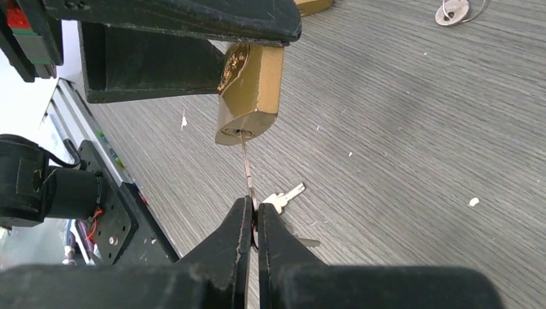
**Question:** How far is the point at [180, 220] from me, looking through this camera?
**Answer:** 13.5 inches.

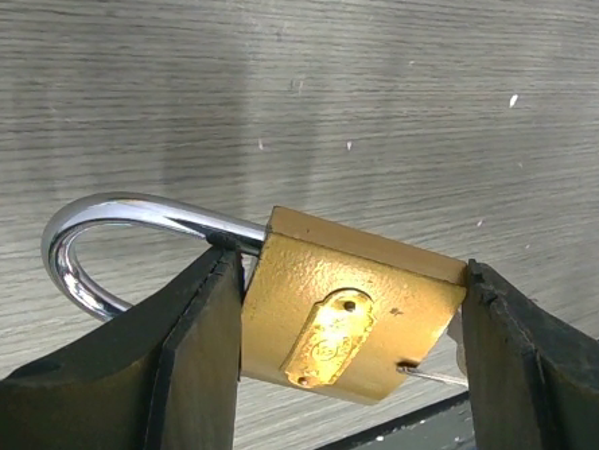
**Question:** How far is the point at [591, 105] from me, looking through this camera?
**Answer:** 10.4 inches.

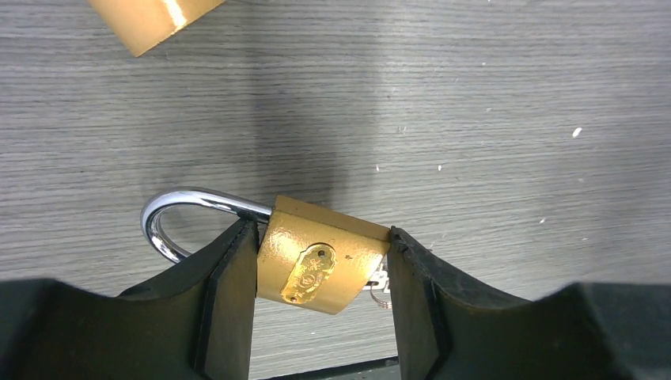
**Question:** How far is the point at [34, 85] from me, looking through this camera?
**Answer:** 4.8 inches.

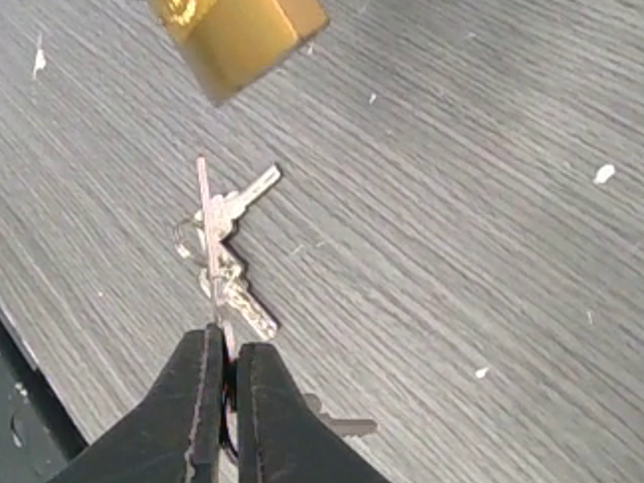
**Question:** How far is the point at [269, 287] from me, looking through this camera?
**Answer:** 11.5 inches.

